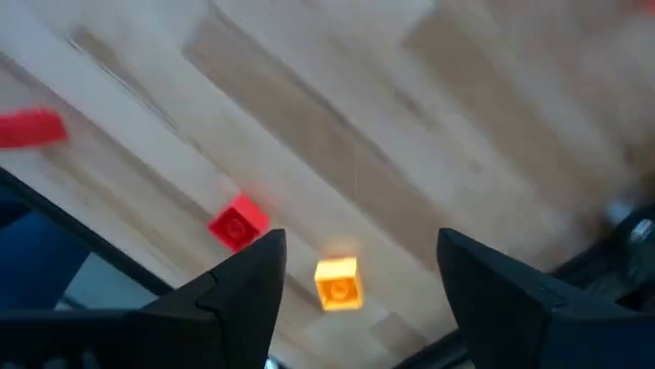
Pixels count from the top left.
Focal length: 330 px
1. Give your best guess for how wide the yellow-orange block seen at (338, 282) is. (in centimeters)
Approximately 3.6 cm.
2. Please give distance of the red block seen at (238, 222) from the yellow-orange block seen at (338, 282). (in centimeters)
roughly 8.8 cm
